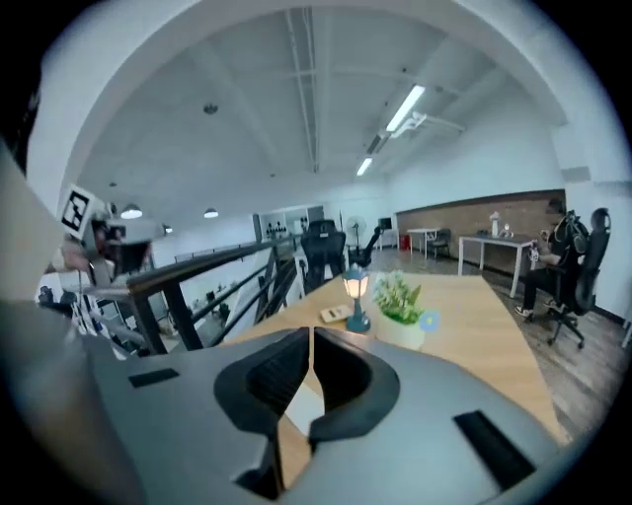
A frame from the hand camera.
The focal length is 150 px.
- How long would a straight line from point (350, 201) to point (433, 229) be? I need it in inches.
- Looks like 119.2 inches.
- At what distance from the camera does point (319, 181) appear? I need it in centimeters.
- 520.2 centimeters, roughly.
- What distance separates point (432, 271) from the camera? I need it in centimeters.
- About 248.3 centimeters.
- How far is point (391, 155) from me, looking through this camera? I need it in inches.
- Roughly 147.2 inches.
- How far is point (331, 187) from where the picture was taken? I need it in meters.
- The depth is 5.243 meters.
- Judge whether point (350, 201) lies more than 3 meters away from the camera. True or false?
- True
